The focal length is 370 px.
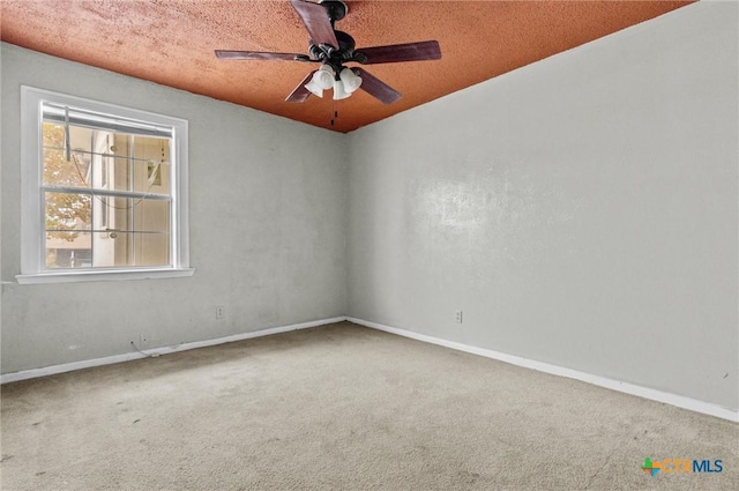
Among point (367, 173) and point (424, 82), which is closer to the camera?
point (424, 82)

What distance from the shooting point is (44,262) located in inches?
120

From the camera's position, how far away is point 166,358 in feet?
11.4

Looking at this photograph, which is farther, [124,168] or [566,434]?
[124,168]

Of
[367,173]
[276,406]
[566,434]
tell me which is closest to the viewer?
[566,434]

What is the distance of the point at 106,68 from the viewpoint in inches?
130

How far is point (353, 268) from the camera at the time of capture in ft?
16.7

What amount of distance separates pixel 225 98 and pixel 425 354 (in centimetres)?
340

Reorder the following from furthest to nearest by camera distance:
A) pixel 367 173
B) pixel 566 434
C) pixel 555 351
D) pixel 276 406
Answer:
pixel 367 173 → pixel 555 351 → pixel 276 406 → pixel 566 434

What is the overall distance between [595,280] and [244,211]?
3.52 meters

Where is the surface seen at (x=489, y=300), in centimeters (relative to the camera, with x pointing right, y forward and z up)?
(114, 355, -53)

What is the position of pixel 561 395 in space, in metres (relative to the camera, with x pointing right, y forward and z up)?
(1.36, 2.62, -1.06)

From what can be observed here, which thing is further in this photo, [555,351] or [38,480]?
[555,351]

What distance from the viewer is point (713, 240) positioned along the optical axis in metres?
2.35

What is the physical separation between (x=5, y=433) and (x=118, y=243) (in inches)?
73.0

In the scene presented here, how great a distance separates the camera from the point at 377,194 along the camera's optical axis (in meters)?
4.76

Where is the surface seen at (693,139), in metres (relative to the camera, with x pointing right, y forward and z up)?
(2.11, 2.42, 0.69)

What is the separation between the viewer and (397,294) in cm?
449

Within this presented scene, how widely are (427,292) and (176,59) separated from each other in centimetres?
325

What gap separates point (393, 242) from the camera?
454 cm

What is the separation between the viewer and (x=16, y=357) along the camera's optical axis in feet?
9.55

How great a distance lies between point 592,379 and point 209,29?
12.6 feet

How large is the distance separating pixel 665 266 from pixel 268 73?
11.4ft
